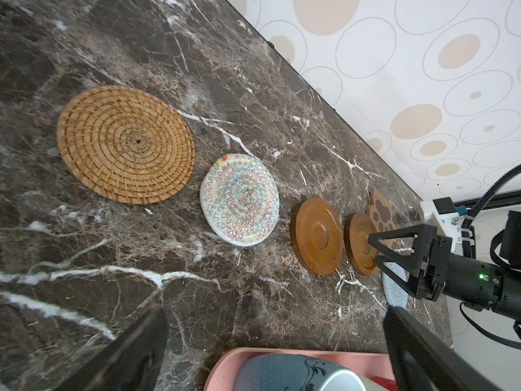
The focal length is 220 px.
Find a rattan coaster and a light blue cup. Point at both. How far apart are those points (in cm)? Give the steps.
Rattan coaster: at (125, 143), depth ≈ 19.7 cm
Light blue cup: at (276, 371), depth ≈ 17.8 cm
Gap across the image ≈ 22.2 cm
Depth gap = 19.7 − 17.8 = 1.9 cm
Straight-line distance = √(gap across the image² + depth gap²) = √(22.2² + 1.9²) = 22.3 cm
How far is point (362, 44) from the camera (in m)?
0.399
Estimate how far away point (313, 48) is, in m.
0.416
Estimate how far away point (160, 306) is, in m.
0.190
